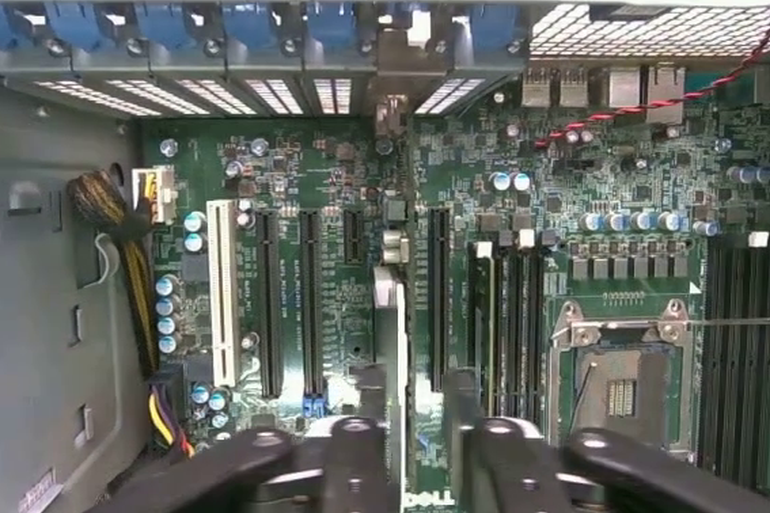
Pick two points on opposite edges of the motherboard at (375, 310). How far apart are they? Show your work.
Real span: about 30.3 cm
Endpoints: (159, 328), (765, 280)
Span in the image = sqrt((765 - 159)^2 + (328 - 280)^2) = 608 px
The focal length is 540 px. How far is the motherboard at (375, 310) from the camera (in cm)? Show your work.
Depth = focal length * real span / span in the image = 540 * 30.3 / 608 = 26.9 cm
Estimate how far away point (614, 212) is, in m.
0.27
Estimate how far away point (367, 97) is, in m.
0.19
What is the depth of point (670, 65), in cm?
23.2
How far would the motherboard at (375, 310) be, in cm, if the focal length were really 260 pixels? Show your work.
Depth = focal length * real span / span in the image = 260 * 30.3 / 608 = 13.0 cm
